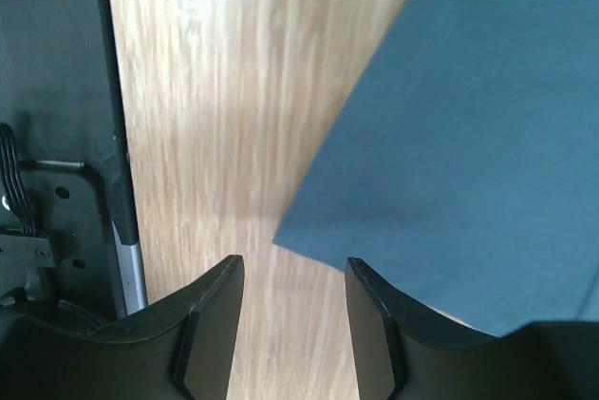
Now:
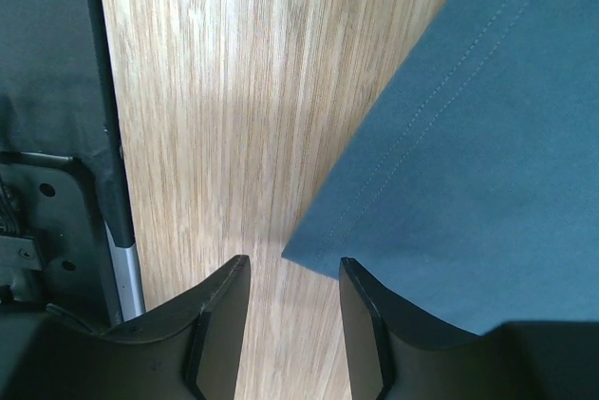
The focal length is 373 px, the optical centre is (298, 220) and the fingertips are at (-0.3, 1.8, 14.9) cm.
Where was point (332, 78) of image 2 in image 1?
[308, 85]
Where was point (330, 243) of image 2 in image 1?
[314, 228]
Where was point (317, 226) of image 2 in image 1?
[302, 213]
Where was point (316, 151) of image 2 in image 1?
[298, 147]
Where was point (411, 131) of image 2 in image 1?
[376, 126]
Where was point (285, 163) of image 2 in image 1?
[272, 159]
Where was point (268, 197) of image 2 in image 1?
[258, 190]
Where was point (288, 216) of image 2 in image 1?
[276, 206]
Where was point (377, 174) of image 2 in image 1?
[350, 164]
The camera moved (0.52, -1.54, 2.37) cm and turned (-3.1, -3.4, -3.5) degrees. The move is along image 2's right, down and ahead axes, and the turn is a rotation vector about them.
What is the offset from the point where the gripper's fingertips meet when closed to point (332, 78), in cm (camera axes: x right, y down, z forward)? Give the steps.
Same point in image 1: (308, 85)
Lens distortion: small
Corrected for the turn = (308, 85) rotated by (3.1, 3.4, 3.5) degrees = (340, 63)
Shift in y = 63 - 78 = -15 px
Pixels from centre = 63 - 220 = -157 px
Depth = (focal length · move down - pixels from centre · move ahead) / shift = (373 · (-1.54) - (-157) · 2.37) / (-15) = (-574.42 - (-372.09)) / (-15) = -202.33 / (-15) = 13.5 cm
Right of the camera = (x - centre x) · depth / focal length = (332 - 298) · 13.5 / 373 = 1.2 cm
Down from the camera = (y - centre y) · depth / focal length = (78 - 220) · 13.5 / 373 = -5.1 cm
Offset = (right, down, depth) - fingertips = (1.2, -5.1, 13.5) - (-0.3, 1.8, 14.9) = (1.5, -6.9, -1.4) cm
Would closing now pinch that exact spot? no
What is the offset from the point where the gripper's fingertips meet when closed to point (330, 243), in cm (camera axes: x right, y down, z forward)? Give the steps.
Same point in image 1: (314, 228)
Lens distortion: small
Corrected for the turn = (314, 228) rotated by (3.1, 3.4, 3.5) degrees = (336, 209)
Shift in y = 209 - 243 = -34 px
Pixels from centre = 209 - 220 = -11 px
Depth = (focal length · move down - pixels from centre · move ahead) / shift = (373 · (-1.54) - (-11) · 2.37) / (-34) = (-574.42 - (-26.07)) / (-34) = -548.35 / (-34) = 16.1 cm
Right of the camera = (x - centre x) · depth / focal length = (330 - 298) · 16.1 / 373 = 1.4 cm
Down from the camera = (y - centre y) · depth / focal length = (243 - 220) · 16.1 / 373 = 1.0 cm
Offset = (right, down, depth) - fingertips = (1.4, 1.0, 16.1) - (-0.3, 1.8, 14.9) = (1.7, -0.8, 1.2) cm
Would closing now pinch that exact spot? maybe
